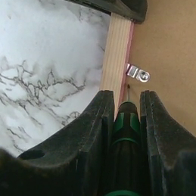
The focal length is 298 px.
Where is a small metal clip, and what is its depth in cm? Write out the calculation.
Position in the image: (137, 74)
Endpoints: (127, 69), (149, 78)
Size in the image = √((149 - 127)² + (78 - 69)²) = 24 px
Physical size ≈ 1.7 cm
Depth = focal length · physical size / size in the image = 298 · 1.7 / 24 = 21.1 cm
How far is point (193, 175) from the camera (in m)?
0.032
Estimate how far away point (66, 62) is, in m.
0.231
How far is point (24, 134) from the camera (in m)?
0.232
